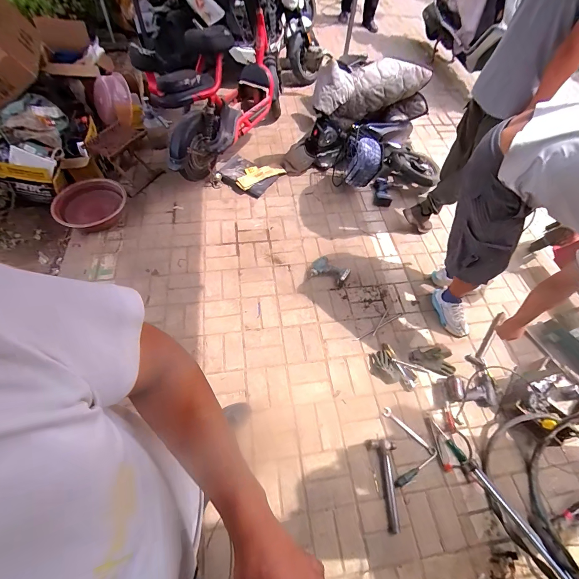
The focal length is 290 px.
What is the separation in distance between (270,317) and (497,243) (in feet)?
3.420

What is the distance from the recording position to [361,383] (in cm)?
141.7

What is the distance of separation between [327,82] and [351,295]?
1174 mm

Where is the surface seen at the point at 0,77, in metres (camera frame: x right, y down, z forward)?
(-1.575, -1.159, 1.609)

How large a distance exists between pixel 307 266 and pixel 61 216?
4.508ft

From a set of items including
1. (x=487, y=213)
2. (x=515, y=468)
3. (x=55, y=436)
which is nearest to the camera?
(x=55, y=436)

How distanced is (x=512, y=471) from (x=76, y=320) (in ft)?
5.607

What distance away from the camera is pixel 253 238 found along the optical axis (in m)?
1.819

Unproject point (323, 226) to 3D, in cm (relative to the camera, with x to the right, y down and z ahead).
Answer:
(22.2, -40.3, 190.0)

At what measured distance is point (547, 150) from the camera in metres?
0.868

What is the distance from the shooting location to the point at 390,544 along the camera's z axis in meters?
1.103

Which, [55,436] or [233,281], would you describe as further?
[233,281]

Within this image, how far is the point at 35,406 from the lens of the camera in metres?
0.156

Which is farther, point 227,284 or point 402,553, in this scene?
point 227,284

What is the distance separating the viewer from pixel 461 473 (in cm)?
123.6

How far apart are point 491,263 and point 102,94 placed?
2546mm

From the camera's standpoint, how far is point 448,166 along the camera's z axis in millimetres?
1755

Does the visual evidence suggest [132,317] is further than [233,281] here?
No

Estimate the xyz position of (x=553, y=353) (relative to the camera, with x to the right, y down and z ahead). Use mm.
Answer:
(1376, 332, 1534)

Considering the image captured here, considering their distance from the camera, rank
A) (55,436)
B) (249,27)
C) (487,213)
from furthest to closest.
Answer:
(249,27), (487,213), (55,436)

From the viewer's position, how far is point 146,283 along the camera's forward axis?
1631 millimetres

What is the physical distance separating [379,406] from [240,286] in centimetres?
92.5

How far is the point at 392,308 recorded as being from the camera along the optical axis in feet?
5.342
